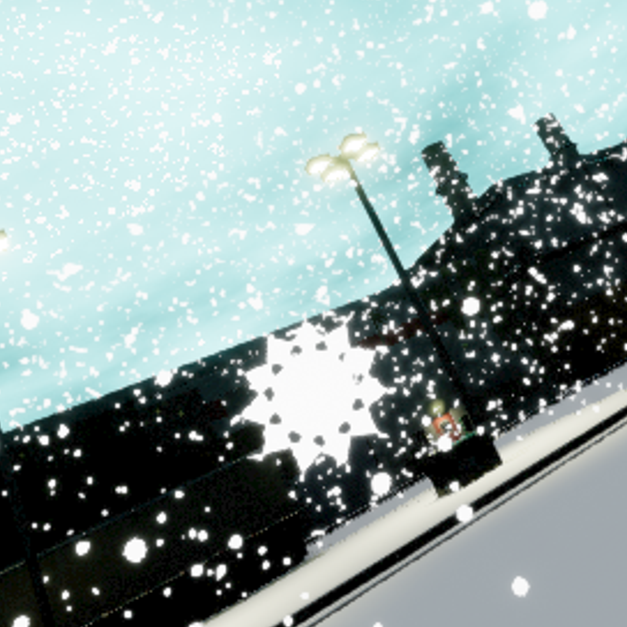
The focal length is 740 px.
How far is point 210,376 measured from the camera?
4391 centimetres

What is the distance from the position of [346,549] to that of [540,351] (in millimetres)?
34012

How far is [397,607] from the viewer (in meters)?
10.3

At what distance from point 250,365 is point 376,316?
885cm

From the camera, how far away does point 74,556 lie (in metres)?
24.8

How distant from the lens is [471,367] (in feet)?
161

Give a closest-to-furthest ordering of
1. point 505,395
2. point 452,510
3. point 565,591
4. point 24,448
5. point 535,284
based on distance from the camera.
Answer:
point 565,591, point 452,510, point 24,448, point 505,395, point 535,284

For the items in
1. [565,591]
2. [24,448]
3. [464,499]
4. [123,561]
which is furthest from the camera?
[24,448]

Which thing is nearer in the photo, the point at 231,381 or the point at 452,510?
the point at 452,510

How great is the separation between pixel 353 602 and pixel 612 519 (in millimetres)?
5764

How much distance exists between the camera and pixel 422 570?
12096 mm

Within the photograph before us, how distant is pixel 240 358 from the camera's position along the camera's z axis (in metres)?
44.5

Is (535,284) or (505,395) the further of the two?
(535,284)

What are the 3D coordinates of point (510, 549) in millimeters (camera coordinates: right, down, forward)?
(2521, 2824, 9755)

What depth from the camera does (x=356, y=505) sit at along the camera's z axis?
44198 millimetres

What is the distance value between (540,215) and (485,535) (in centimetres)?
4811

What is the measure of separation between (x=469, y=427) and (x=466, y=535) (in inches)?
1386

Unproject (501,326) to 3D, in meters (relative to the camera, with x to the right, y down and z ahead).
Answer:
(13.15, 0.62, 50.88)

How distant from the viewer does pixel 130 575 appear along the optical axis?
25.0 meters

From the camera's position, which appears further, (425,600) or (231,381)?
(231,381)

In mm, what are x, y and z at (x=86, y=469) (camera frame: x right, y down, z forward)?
(-7992, 5222, 29925)

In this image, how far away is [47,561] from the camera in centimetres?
2454

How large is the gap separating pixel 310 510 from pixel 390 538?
2730cm
